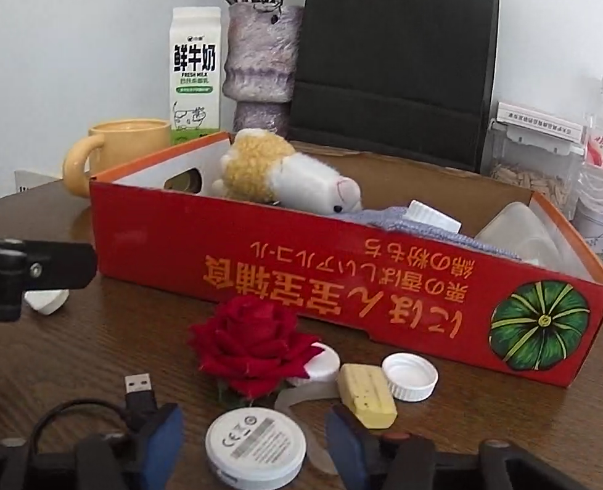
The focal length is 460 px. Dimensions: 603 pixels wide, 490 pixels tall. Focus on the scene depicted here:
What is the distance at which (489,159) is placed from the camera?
20.68 inches

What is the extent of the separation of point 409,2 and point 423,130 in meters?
0.167

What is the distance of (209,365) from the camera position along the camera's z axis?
195mm

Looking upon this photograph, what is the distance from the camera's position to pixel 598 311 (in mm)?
215

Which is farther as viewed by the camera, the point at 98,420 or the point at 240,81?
the point at 240,81

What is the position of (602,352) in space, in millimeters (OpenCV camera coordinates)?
(227, 71, 282)

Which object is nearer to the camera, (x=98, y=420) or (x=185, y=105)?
(x=98, y=420)

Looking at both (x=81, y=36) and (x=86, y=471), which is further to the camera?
(x=81, y=36)

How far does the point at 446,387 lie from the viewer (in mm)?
231

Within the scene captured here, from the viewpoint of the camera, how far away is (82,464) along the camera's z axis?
0.232 ft

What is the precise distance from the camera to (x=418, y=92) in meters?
0.531

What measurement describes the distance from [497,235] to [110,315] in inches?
11.10

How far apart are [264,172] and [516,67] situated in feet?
1.419

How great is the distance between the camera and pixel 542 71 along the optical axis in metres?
0.537

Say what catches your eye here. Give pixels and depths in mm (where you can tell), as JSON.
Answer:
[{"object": "clear plastic container", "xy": [518, 231]}, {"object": "USB plug", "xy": [140, 386], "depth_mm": 195}, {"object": "white bottle cap", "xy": [410, 377], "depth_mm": 221}, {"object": "red cardboard box", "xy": [354, 268], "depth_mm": 247}, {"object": "yellow eraser-like block", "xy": [367, 396], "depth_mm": 198}, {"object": "round white puck", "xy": [256, 450], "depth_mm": 165}]

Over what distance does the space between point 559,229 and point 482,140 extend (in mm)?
231

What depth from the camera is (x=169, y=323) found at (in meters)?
0.257

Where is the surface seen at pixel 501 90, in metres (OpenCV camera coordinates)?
(0.281, -0.221, 0.574)
